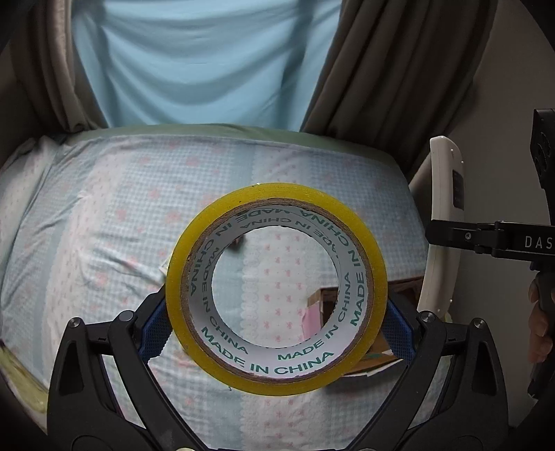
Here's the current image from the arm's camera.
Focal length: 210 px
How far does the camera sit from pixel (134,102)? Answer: Around 80.5 cm.
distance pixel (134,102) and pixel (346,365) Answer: Around 122.5 cm.
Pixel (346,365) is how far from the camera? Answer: Its depth is about 7.5 cm.
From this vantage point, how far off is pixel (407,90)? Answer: It's roughly 61.4 cm from the lens.
